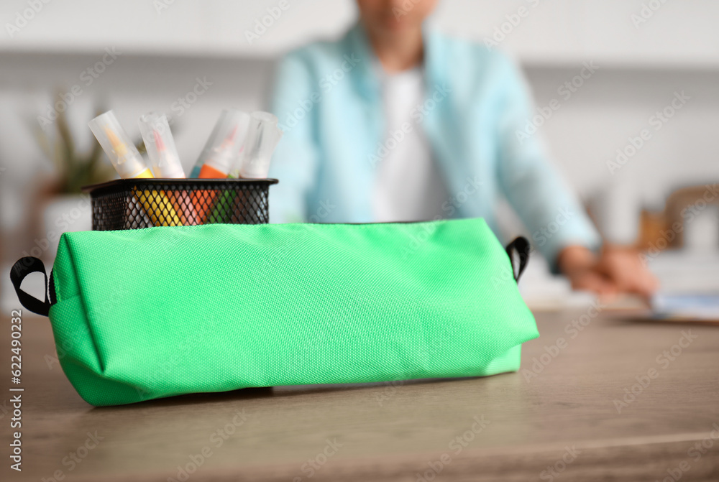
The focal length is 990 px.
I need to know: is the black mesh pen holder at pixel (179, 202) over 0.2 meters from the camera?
Yes.
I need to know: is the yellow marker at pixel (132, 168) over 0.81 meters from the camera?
No.
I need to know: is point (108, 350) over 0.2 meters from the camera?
Yes.
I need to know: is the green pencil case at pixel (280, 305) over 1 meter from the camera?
No.
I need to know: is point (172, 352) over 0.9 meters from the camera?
No.
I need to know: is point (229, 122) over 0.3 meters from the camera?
Yes.
